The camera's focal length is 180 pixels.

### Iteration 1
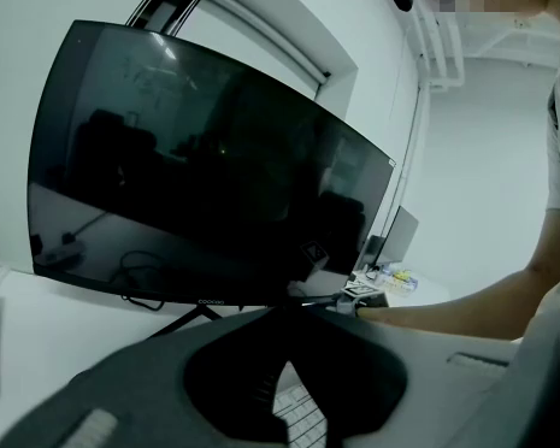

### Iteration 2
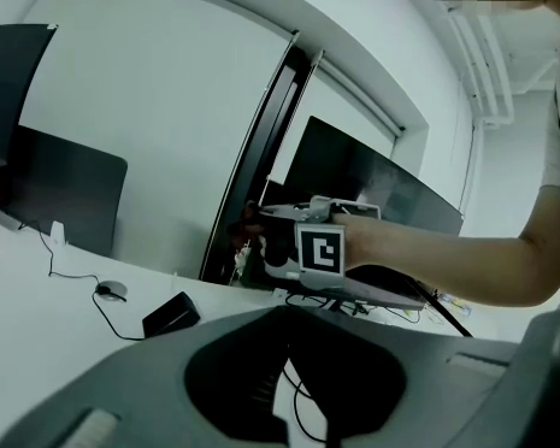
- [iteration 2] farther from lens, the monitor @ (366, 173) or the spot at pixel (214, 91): spot at pixel (214, 91)
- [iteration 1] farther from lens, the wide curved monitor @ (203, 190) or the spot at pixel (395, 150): spot at pixel (395, 150)
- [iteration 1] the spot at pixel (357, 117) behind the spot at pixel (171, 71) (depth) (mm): 607
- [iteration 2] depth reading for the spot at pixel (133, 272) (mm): 379
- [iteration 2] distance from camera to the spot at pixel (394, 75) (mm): 615
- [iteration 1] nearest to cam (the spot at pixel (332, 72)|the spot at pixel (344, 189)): spot at pixel (344, 189)
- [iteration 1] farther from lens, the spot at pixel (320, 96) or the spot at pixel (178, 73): spot at pixel (320, 96)
